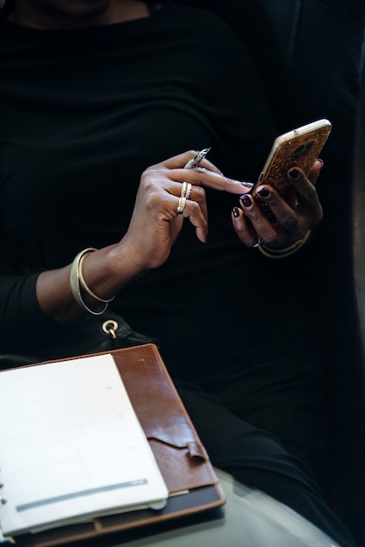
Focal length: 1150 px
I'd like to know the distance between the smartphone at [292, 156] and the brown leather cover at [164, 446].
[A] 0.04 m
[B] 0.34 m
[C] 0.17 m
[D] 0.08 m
[B] 0.34 m
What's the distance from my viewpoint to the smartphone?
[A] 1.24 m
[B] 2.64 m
[A] 1.24 m
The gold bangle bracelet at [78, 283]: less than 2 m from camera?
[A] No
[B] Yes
[B] Yes
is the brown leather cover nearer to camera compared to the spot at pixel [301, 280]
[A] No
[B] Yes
[B] Yes
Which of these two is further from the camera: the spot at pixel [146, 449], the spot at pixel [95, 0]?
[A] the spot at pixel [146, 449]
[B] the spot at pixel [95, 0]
[B] the spot at pixel [95, 0]
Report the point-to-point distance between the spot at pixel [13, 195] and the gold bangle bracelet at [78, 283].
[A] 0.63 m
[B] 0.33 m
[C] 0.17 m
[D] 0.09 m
[C] 0.17 m
